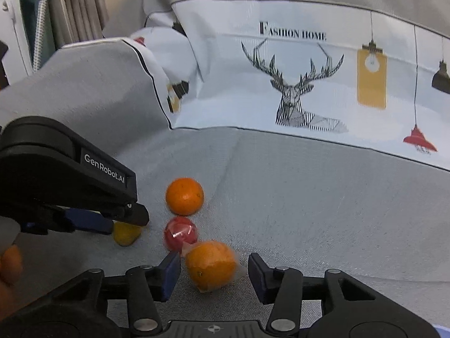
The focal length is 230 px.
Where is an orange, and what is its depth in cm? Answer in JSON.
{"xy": [185, 196], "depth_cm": 22.9}
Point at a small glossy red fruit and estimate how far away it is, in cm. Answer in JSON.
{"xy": [181, 230], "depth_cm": 20.0}
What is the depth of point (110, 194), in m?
0.122
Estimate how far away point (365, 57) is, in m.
0.305
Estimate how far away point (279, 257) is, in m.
0.198
